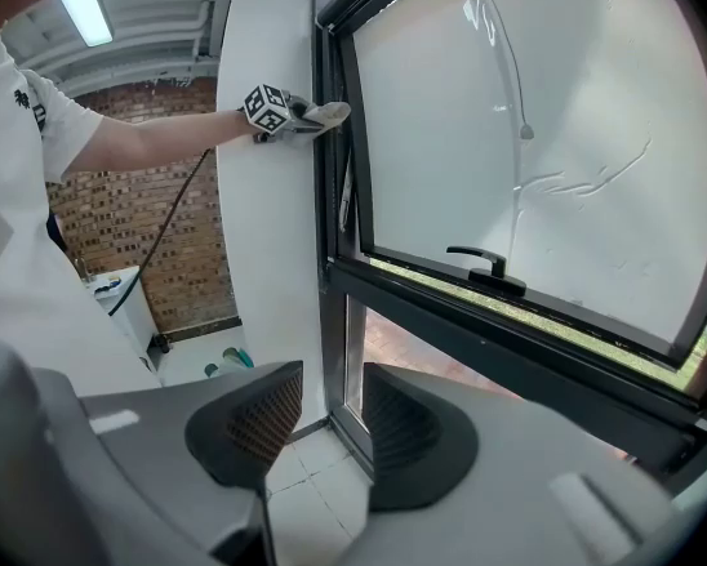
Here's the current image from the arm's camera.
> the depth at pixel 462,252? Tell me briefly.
The z-distance from the camera to pixel 462,252 is 14.3 inches.
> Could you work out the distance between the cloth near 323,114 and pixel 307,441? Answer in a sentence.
A straight line from the cloth near 323,114 to pixel 307,441 would be 50.9 inches long.
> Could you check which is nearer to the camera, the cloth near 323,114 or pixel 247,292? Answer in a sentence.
Comparing the cloth near 323,114 with pixel 247,292, the nearer to the camera is the cloth near 323,114.
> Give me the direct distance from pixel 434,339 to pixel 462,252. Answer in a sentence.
Measured point to point, pixel 434,339 and pixel 462,252 are 7.0 inches apart.
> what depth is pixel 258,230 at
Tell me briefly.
The image puts pixel 258,230 at a depth of 18.9 inches.
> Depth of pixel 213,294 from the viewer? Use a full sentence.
The distance from the camera to pixel 213,294 comes out to 56.4 inches.
